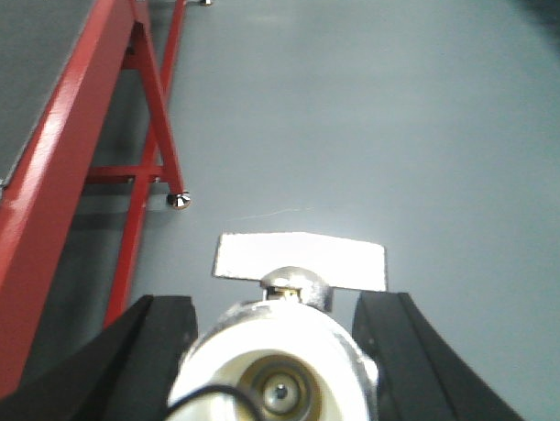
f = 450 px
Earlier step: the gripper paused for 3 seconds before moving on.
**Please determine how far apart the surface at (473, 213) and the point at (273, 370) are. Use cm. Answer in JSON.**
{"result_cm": 152}

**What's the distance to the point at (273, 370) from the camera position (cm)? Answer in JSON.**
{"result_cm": 13}

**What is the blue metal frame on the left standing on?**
The frame is red, and it's on a grey surface.

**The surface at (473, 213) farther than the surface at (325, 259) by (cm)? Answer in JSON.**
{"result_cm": 126}

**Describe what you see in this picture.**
A white, rounded object with a shiny metal knob is between two black gripper fingers, above a grey surface with a white strip on it and a red metal frame on the left.

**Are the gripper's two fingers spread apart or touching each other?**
Spread apart

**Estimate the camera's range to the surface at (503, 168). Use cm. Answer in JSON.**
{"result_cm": 163}

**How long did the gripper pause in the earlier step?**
It paused for 3 seconds.

